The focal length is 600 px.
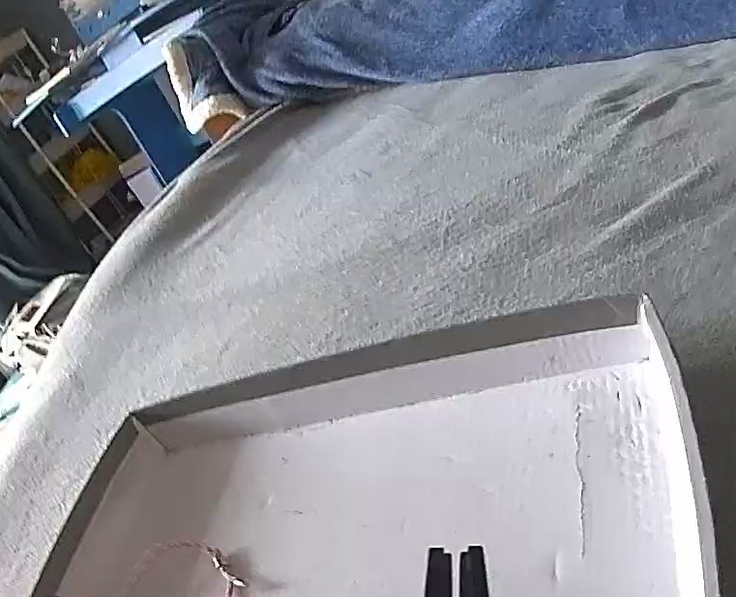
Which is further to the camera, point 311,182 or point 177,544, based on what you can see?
point 311,182

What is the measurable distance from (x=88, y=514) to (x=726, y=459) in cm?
31.3

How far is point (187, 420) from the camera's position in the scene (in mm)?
325

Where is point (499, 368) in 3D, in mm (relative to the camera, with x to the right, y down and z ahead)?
(56, 30, 251)

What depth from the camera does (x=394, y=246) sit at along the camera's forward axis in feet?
1.41

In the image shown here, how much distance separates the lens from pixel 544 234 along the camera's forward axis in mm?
359

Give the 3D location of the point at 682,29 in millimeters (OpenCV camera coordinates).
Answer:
(377, -369, 633)

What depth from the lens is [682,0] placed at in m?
0.62

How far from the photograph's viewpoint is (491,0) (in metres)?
0.77

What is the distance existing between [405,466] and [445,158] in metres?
0.35

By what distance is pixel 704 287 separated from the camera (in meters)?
0.26

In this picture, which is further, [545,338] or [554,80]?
[554,80]

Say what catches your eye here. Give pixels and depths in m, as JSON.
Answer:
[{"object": "shallow white box lid", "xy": [689, 468], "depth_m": 0.147}]

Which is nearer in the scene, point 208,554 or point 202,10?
point 208,554

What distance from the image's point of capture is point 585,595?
0.16m

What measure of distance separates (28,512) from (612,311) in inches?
16.26

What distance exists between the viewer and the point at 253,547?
9.84 inches

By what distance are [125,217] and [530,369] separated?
2175 mm
